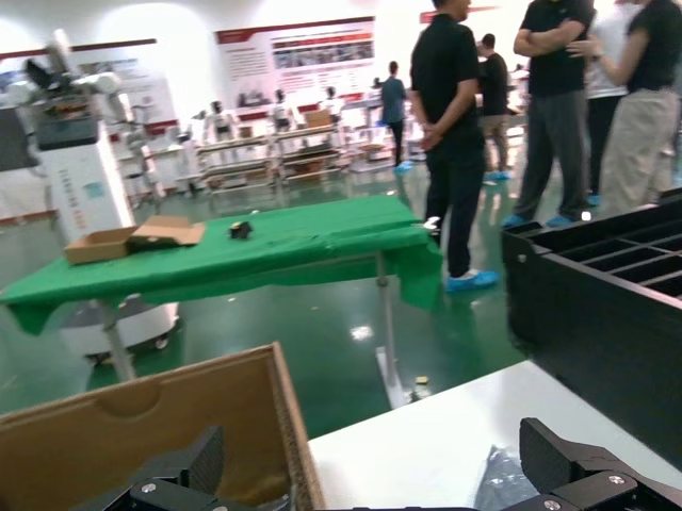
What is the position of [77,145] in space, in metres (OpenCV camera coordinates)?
(-1.147, -0.474, 1.814)

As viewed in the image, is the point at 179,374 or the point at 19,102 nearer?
the point at 179,374

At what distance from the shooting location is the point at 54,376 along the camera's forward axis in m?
2.050

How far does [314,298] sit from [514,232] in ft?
6.503

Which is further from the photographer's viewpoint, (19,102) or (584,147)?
(584,147)

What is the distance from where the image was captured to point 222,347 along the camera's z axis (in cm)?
206.2

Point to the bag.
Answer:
(501, 484)

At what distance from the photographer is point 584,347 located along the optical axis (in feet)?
1.440

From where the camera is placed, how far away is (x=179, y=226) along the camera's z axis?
144.9cm

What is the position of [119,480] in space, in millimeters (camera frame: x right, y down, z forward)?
(-170, 176, 321)

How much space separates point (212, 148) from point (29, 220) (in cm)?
243.6

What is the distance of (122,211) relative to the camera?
2002 mm

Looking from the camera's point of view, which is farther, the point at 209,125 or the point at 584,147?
the point at 209,125

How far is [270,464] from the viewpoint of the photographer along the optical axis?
0.352 metres

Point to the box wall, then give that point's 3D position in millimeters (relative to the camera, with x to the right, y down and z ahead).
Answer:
(161,437), at (-137, 142, 320)

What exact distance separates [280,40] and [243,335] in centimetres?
481.1

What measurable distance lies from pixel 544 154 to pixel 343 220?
182.8 centimetres

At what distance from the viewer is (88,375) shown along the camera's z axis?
2.027 meters

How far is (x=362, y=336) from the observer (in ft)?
6.523
